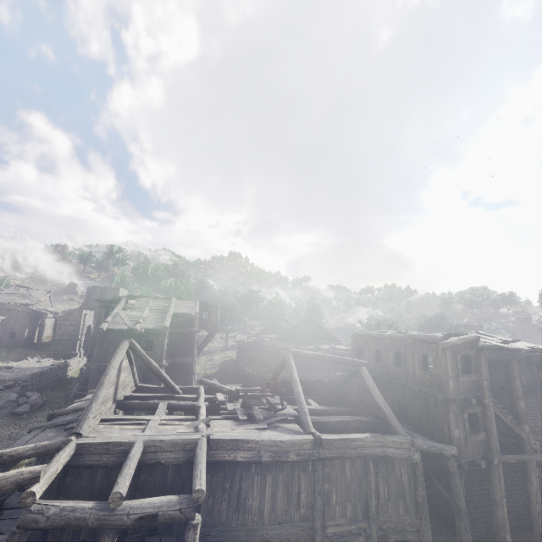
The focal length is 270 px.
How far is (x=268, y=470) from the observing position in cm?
1076

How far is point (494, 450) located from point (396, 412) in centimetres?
472

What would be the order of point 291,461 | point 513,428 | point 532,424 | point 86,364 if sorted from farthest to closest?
point 86,364, point 532,424, point 513,428, point 291,461

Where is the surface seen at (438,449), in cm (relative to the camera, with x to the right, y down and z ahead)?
(764, 814, 1238)

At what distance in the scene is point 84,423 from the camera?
33.9ft

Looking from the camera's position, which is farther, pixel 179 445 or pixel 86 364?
pixel 86 364

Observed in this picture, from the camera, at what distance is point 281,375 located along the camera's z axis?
2689cm

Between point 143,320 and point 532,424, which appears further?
point 143,320

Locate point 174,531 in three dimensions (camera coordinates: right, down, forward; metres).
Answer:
(-3.43, 9.21, 9.59)

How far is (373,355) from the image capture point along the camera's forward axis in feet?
65.4

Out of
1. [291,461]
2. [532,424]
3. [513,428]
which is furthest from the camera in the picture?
[532,424]

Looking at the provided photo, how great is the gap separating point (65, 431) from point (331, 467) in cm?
1097

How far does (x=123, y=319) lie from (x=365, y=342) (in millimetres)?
20072

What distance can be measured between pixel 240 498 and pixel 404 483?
7.08m

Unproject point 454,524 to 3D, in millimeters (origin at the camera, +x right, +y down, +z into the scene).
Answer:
(10006, 13842, 14789)

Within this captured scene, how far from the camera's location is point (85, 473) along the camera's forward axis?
9.44 meters

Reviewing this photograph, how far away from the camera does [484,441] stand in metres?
13.8

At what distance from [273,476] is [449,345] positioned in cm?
1081

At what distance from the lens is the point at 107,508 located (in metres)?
7.66

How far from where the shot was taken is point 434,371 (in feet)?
48.4

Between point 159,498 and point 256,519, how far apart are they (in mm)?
4367

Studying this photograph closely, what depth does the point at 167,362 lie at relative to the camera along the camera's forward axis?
79.4 feet
